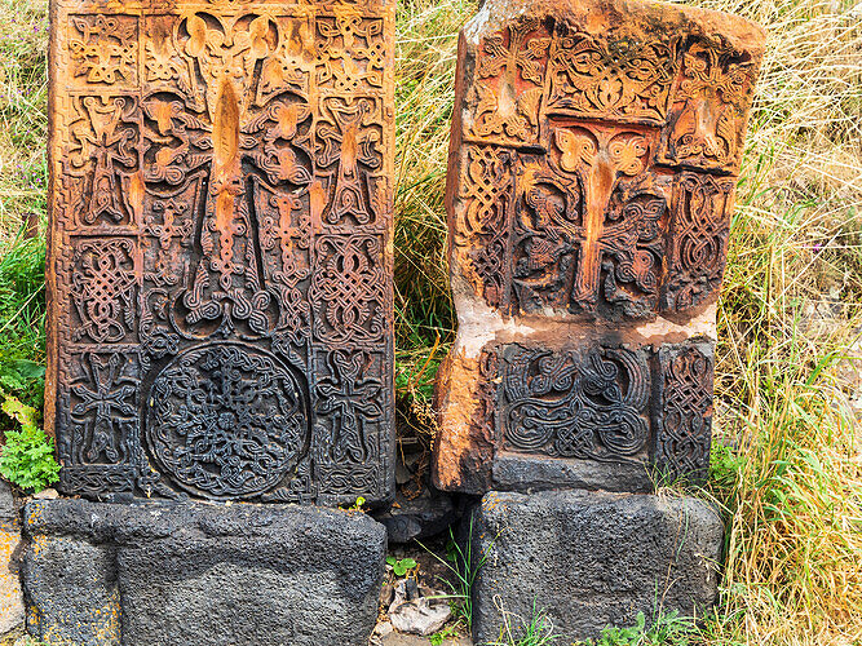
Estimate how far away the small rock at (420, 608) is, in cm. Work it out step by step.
Edge pixels: (387, 609), (450, 609)
Physical size: about 16.1 cm
Size in pixels = 450 - 387 = 63 px
Focal length: about 1190 px
Distance from the camera = focal length * physical size / size in pixels = 1190 * 16.1 / 63 = 304.1 cm
